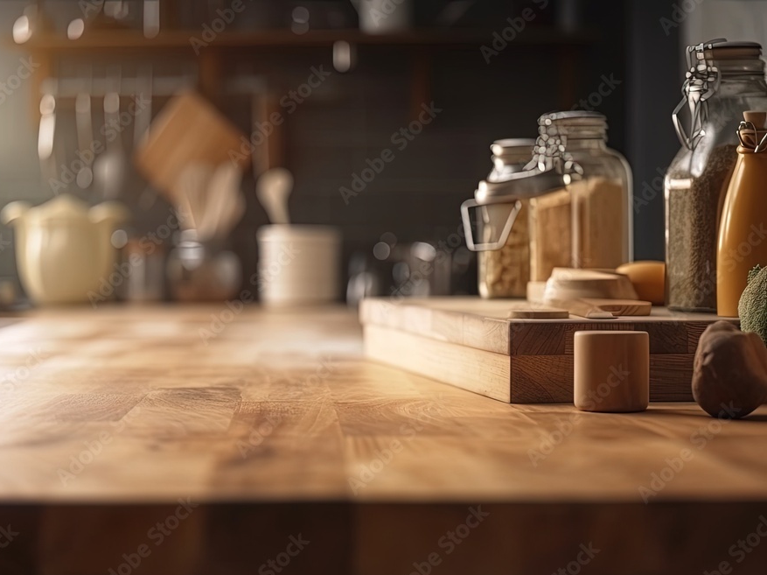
How far away does the metal clamp lid at 705,83 sit from the point where this was shot? -> 1.30 m
I need to know: is the wooden shelf nearer the camera than the glass jar filled with grain at 564,198 is? (yes/no) -> no
What's the camera depth reading for point 468,54? -> 2.67 m
What depth would a depth sensor at the camera report for point 345,140? -> 2.70 m
Is point 700,99 less than 2 m from the camera? (yes/no) -> yes
what is distance of point 135,154 to the camera -> 2.65 m
How much is the distance from the glass jar filled with grain at 564,198 to the wooden shelf at 295,39? -> 1.17 m
